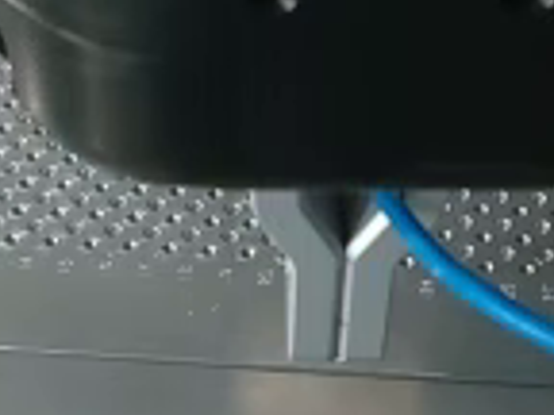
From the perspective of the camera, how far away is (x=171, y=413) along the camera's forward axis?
51.8 cm

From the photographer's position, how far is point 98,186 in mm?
617

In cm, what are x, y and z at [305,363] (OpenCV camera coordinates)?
(1.3, 7.2, 53.5)

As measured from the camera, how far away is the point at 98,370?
0.533 meters

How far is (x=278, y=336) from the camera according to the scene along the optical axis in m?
0.551

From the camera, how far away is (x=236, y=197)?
0.613 m

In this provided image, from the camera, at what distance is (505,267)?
23.07 inches

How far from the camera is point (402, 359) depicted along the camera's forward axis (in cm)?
54.4

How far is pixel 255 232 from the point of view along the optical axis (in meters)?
0.596

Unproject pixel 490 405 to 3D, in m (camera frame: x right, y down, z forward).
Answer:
(0.097, 0.090, 0.528)

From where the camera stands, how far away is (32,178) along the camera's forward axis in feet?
2.024

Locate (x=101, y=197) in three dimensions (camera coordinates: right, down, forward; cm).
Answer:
(-9.2, -0.5, 61.0)
